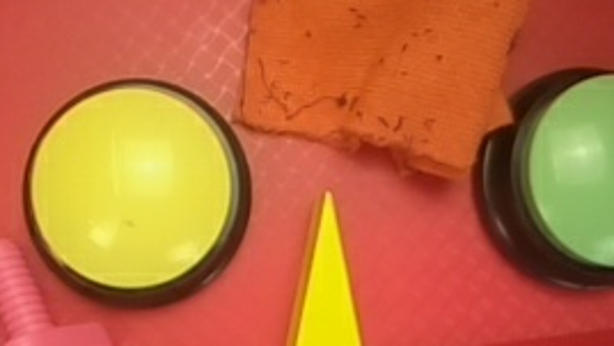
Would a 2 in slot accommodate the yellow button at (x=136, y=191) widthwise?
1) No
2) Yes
1) No
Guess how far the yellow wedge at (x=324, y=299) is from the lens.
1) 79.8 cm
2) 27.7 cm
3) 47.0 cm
2) 27.7 cm
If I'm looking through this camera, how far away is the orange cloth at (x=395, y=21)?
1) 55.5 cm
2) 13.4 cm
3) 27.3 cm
3) 27.3 cm
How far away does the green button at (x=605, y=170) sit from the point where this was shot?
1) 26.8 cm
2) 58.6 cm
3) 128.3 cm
1) 26.8 cm
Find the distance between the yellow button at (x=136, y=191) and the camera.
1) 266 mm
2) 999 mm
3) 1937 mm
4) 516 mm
1) 266 mm
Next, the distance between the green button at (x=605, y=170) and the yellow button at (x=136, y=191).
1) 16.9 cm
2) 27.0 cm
1) 16.9 cm
